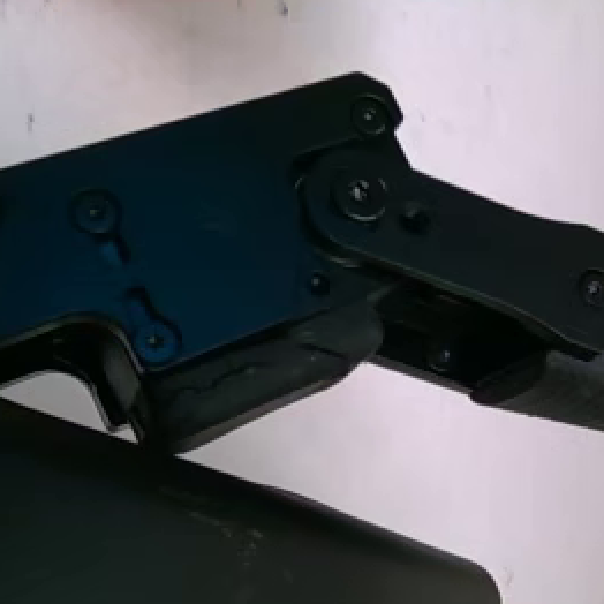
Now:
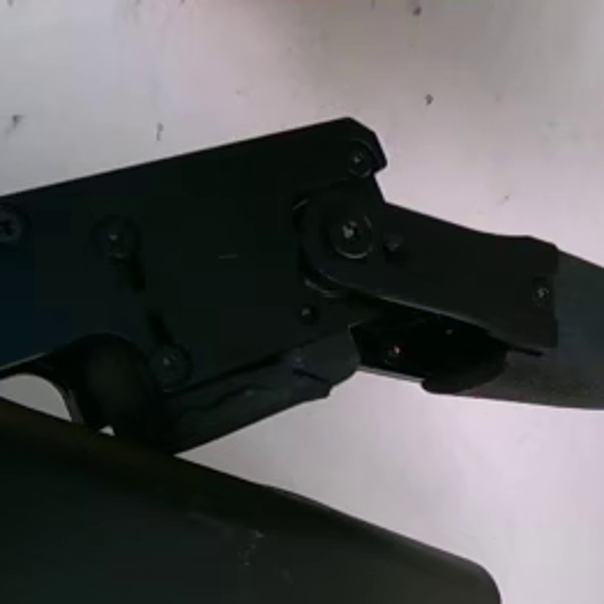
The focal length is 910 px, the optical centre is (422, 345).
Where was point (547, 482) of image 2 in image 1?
[440, 460]
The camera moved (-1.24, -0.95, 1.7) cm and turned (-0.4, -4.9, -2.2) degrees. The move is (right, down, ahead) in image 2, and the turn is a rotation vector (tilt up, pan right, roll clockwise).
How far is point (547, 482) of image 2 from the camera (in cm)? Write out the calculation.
In image 1: (440, 460)
Lens distortion: small
Corrected for the turn = (440, 460) rotated by (0.4, 4.9, 2.2) degrees = (514, 456)
Disparity in x = 514 − 547 = -33 px
Pixels from centre = 514 − 422 = 92 px
Depth = (focal length × move right − pixels from centre × move ahead) ÷ disparity = (910 × (-1.24) − 92 × 1.7) ÷ (-33) = (-1128.4 − 156.4) ÷ (-33) = -1284.8 ÷ (-33) = 38.9 cm
